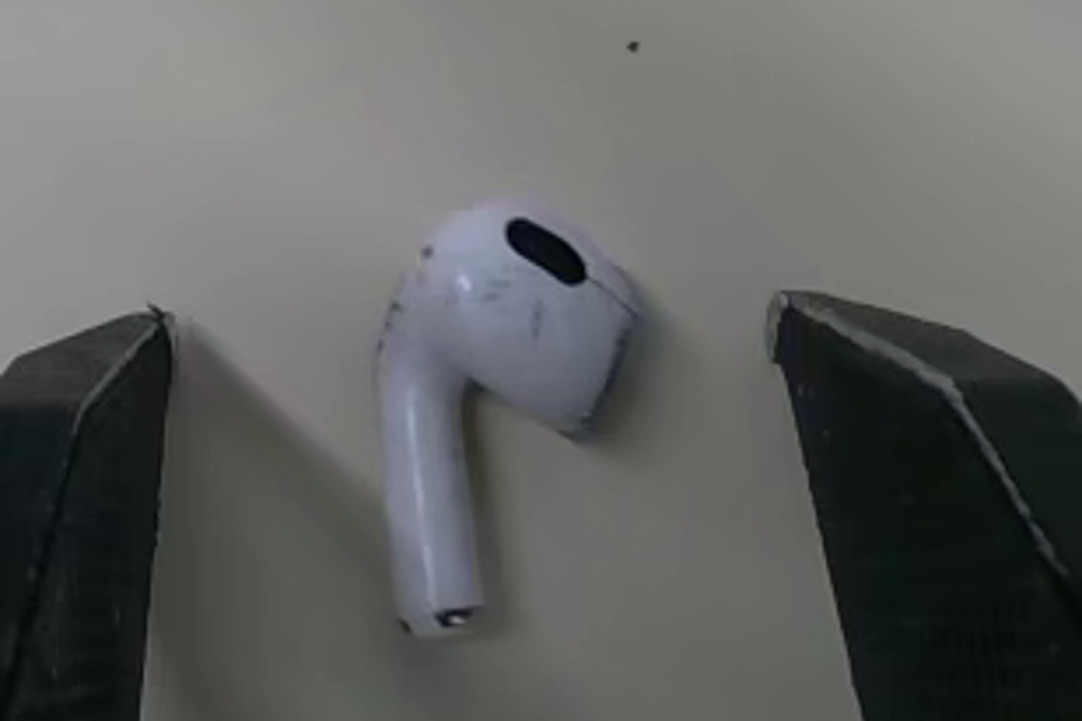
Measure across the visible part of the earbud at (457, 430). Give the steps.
Actual span ≈ 2.7 cm
Endpoints: (392, 562), (558, 230)
Span in pixels = √((558 − 392)² + (562 − 230)²) = 371 px
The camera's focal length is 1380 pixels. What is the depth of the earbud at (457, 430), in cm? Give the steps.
Distance = focal length × actual span / span in pixels = 1380 × 2.7 / 371 = 10.0 cm
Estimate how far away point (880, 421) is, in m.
0.08
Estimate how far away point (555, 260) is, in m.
0.10
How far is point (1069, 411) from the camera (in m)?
0.07
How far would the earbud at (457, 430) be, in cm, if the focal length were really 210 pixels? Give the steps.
Distance = focal length × actual span / span in pixels = 210 × 2.7 / 371 = 1.5 cm
